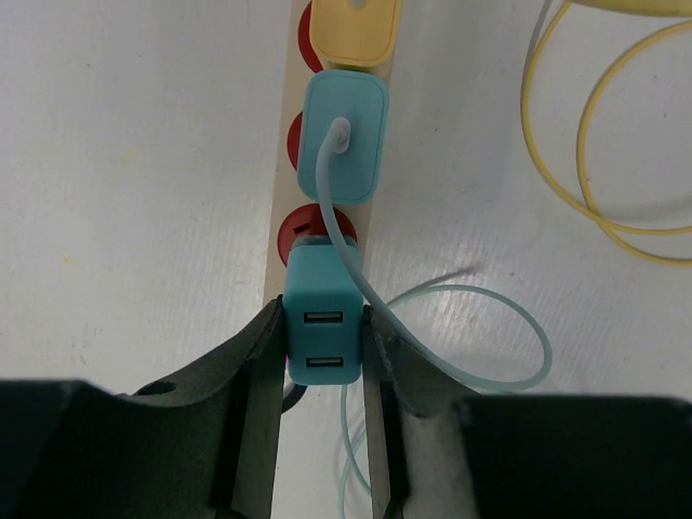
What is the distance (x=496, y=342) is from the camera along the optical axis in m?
0.236

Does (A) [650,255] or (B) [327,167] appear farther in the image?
(A) [650,255]

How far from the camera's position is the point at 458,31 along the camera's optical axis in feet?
0.659

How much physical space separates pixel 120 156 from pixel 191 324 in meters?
0.099

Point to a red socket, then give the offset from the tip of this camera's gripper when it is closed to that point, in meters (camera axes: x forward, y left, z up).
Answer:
(308, 229), offset (0.027, 0.009, 0.031)

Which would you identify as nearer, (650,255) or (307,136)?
(307,136)

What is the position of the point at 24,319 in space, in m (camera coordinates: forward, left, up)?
(0.245, 0.188, -0.034)

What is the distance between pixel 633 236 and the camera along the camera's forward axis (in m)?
0.219

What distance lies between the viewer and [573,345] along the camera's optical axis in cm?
23.5

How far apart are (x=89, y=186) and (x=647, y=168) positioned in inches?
11.45

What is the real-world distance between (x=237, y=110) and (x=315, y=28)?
0.093 meters

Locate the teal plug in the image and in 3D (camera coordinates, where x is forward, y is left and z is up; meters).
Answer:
[322,346], at (0.143, 0.007, -0.028)

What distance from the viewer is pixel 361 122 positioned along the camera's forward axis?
5.43 inches

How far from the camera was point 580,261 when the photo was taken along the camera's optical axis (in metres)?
0.224

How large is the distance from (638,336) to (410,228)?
0.465ft

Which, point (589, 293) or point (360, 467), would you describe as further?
point (360, 467)

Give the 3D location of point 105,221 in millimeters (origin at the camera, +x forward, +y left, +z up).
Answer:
(230, 131, 23)

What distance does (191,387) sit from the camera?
0.075 m

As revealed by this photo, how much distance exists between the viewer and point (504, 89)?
206 millimetres
